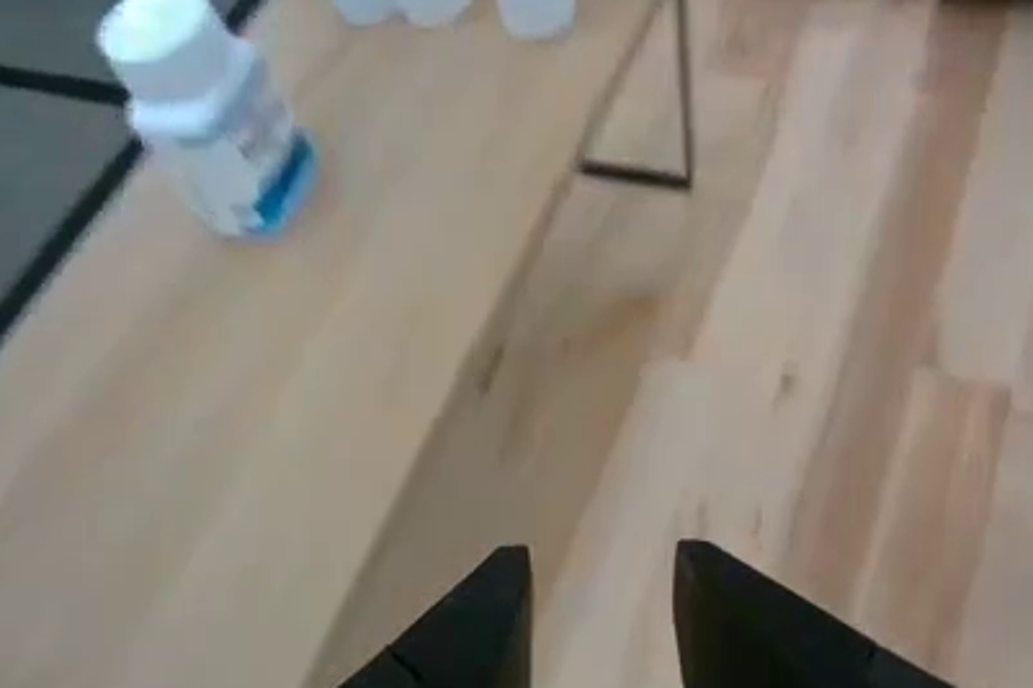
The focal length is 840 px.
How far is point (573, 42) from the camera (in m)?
0.361
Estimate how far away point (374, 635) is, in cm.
41.0
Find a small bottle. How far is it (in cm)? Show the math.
Pixel: (209, 114)
Edge pixels: (150, 151), (267, 67)
Span in the image = √((267 - 150)² + (151 - 67)²) = 144 px
Real span ≈ 5.5 cm
Depth = focal length × real span / span in the image = 840 × 5.5 / 144 = 32.1 cm
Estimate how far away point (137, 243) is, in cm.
35.5
